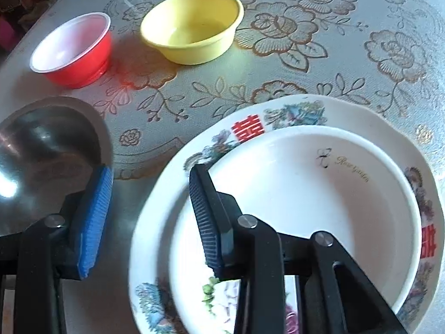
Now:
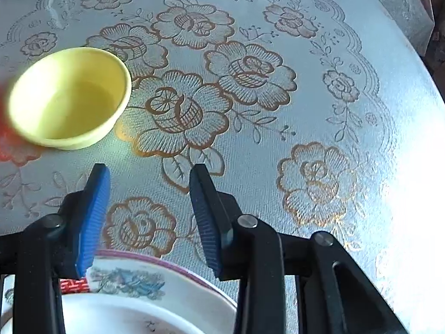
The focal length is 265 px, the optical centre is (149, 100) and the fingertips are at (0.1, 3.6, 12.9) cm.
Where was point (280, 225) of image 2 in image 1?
[383, 83]
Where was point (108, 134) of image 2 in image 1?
[230, 47]
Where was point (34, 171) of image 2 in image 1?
[173, 87]
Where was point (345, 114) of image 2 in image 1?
[399, 11]
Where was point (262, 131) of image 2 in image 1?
[344, 27]
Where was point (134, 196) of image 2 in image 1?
[268, 82]
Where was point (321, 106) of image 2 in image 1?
[379, 8]
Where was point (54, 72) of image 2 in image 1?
[171, 13]
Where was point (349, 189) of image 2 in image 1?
[422, 57]
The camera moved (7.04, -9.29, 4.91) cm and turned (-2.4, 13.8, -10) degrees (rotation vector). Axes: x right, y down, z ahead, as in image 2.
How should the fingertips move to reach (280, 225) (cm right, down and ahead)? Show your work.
Same point in image 1: (383, 83)
Lens distortion: too large to triangulate
Estimated depth ≈ 18.2 cm
Right of the camera ≈ 10.9 cm
Down from the camera ≈ 10.3 cm
Offset = (right, down, depth) - fingertips = (10.9, 10.3, 18.2) - (0.1, 3.6, 12.9) = (10.8, 6.7, 5.3) cm
Is that point where the fingertips would close? no
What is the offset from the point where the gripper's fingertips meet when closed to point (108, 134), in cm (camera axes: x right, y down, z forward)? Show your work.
Same point in image 1: (230, 47)
Lens distortion: small
Corrected for the turn = (230, 47) rotated by (2.4, -13.8, 10) degrees = (173, 47)
Shift in y = 47 - 134 = -87 px
Pixels from centre = 47 - 100 = -53 px
Depth = (focal length * move down - pixels from centre * move ahead) / shift = (265 * (-9.29) - (-53) * 4.91) / (-87) = (-2461.85 - (-260.23)) / (-87) = -2201.62 / (-87) = 25.3 cm
Right of the camera = (x - centre x) * depth / focal length = (108 - 149) * 25.3 / 265 = -3.9 cm
Down from the camera = (y - centre y) * depth / focal length = (134 - 100) * 25.3 / 265 = 3.2 cm
Offset = (right, down, depth) - fingertips = (-3.9, 3.2, 25.3) - (0.1, 3.6, 12.9) = (-4.0, -0.4, 12.4) cm
Is that point where the fingertips would close? no
